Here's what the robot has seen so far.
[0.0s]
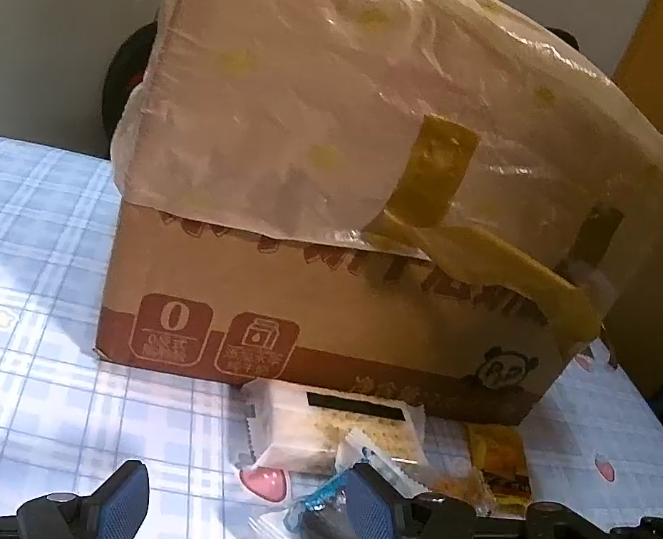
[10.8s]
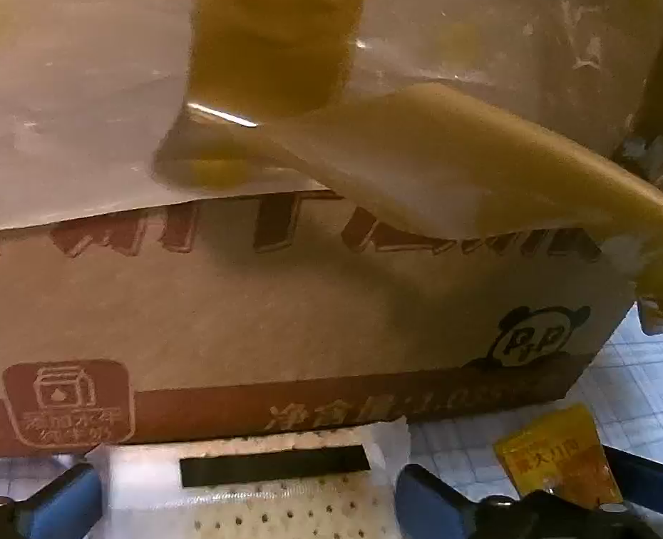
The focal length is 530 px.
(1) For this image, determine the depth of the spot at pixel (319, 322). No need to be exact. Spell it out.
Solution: Six inches
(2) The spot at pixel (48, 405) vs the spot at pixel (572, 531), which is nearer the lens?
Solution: The spot at pixel (572, 531)
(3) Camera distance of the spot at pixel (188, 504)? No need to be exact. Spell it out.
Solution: Five inches
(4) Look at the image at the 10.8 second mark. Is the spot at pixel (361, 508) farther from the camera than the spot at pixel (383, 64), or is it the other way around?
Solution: The spot at pixel (361, 508)
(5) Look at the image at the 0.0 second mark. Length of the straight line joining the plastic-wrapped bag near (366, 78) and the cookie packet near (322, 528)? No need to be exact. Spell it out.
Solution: Seven inches
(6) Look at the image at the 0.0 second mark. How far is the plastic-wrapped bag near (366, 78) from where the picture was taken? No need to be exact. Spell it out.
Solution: Eight inches
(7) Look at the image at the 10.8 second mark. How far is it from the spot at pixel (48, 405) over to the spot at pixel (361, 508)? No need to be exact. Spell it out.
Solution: Four inches
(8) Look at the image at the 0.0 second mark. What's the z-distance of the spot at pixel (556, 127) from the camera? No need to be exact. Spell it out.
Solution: Nine inches
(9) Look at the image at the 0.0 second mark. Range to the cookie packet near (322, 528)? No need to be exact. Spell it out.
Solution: Eight inches
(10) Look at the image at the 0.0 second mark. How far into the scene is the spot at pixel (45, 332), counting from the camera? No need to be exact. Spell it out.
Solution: Ten inches
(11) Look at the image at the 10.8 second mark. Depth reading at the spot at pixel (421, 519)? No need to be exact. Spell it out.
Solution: Five inches
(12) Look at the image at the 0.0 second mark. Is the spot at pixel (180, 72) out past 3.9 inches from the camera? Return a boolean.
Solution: True
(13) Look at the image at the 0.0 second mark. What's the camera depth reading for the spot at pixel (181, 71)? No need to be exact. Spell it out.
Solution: Seven inches
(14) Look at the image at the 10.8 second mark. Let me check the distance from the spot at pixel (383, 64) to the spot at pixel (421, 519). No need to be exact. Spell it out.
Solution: Four inches
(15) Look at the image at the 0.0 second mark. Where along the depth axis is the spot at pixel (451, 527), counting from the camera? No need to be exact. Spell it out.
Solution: Three inches
